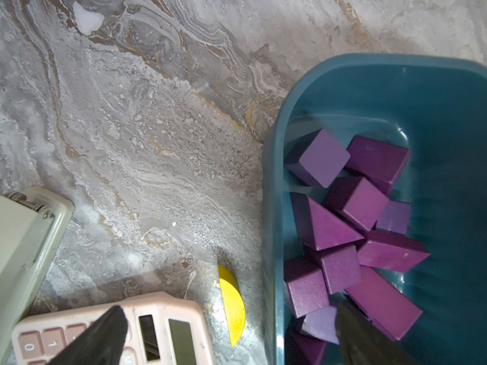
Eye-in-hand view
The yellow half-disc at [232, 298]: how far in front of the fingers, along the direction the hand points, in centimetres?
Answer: The approach depth from the fingertips to the yellow half-disc at [232, 298] is about 4.5 cm.
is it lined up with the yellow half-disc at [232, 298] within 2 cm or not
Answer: no
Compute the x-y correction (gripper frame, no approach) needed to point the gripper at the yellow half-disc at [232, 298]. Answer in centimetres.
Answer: Aligning the claw with the yellow half-disc at [232, 298] in the tool frame takes 0.1 cm to the right and 4.8 cm down.
